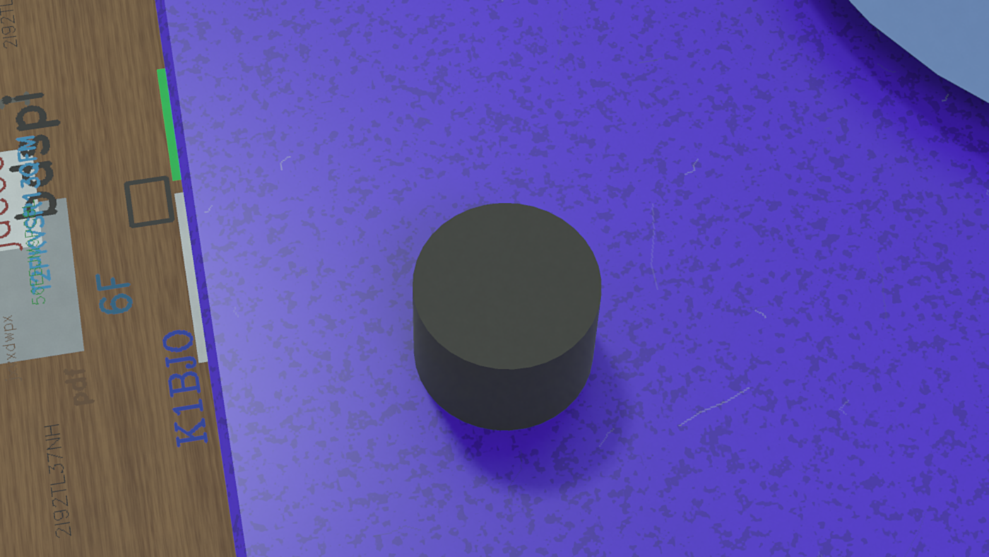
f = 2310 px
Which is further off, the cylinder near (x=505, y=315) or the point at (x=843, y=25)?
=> the point at (x=843, y=25)
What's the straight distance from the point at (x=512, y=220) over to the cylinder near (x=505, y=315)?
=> around 0.020 m
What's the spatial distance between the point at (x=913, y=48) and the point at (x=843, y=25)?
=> around 0.024 m
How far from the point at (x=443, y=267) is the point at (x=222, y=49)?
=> around 0.086 m
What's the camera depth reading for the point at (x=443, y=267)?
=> around 0.431 m
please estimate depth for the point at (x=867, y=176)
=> around 0.474 m
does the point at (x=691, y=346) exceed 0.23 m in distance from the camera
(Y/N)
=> Y
